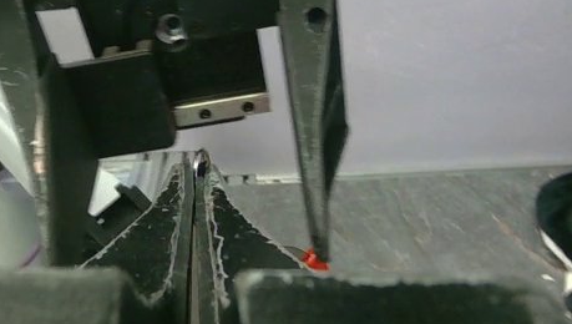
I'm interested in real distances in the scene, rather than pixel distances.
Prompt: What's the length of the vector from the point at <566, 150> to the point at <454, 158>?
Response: I'd say 15.7 cm.

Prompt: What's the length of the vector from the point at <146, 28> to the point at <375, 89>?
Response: I'd say 58.0 cm.

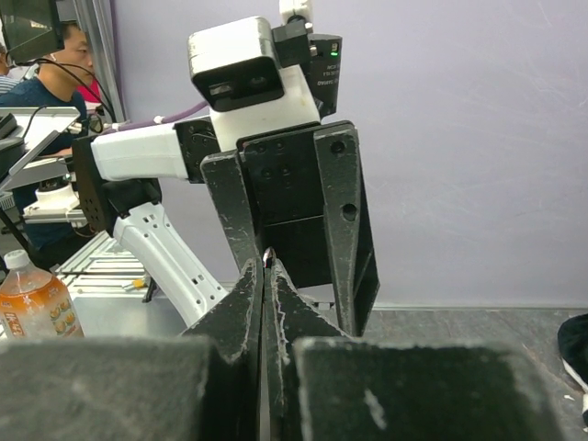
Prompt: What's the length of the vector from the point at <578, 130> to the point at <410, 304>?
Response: I'd say 40.4 cm.

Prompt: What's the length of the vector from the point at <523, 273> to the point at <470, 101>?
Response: I'd say 34.0 cm.

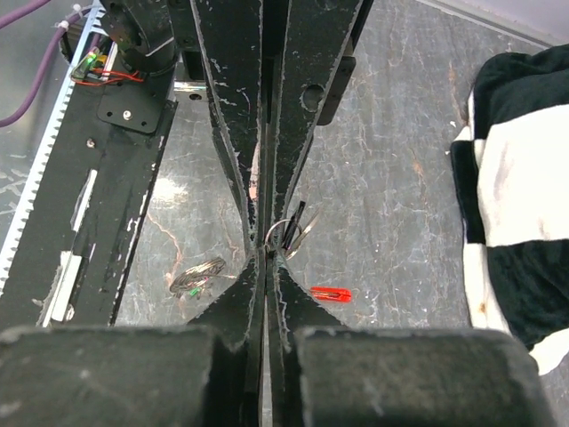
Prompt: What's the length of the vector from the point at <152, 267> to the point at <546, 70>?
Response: I'd say 57.6 cm.

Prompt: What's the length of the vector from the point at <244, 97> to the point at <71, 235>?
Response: I'd say 36.3 cm.

